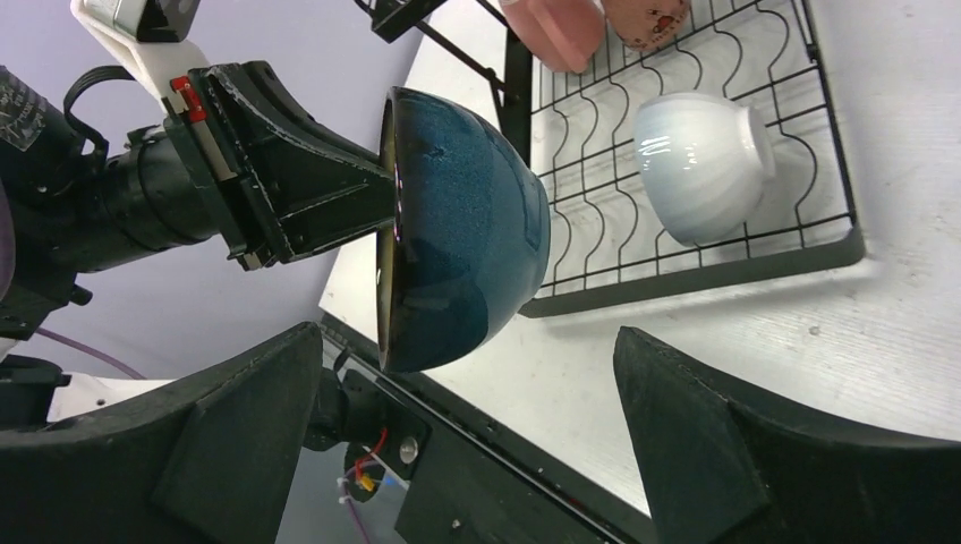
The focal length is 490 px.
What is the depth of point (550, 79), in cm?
58.3
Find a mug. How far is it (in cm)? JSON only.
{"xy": [559, 25], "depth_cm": 49.4}
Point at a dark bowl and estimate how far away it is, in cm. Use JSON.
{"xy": [461, 252], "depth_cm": 16.8}
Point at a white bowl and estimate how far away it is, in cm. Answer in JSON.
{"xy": [702, 144], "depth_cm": 32.2}
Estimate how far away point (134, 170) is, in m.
0.247
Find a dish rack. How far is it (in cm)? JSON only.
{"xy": [742, 53], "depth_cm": 43.5}
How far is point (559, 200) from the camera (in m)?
0.533
